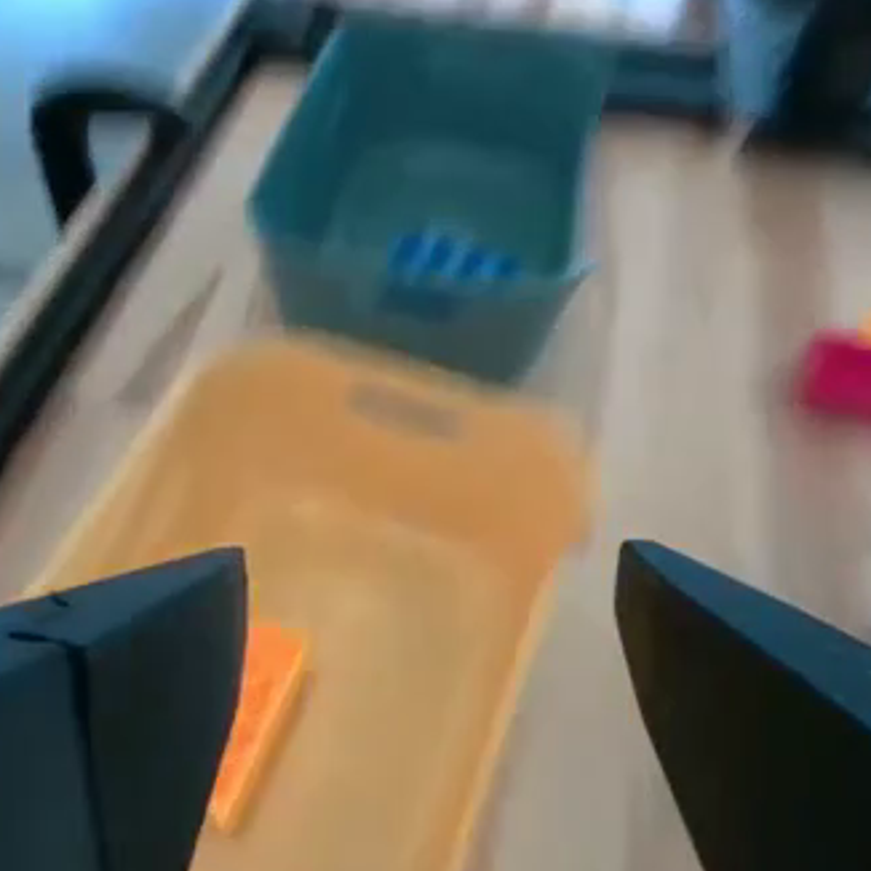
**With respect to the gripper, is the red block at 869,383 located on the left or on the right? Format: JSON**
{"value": "right"}

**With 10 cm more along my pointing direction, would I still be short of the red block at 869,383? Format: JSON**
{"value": true}

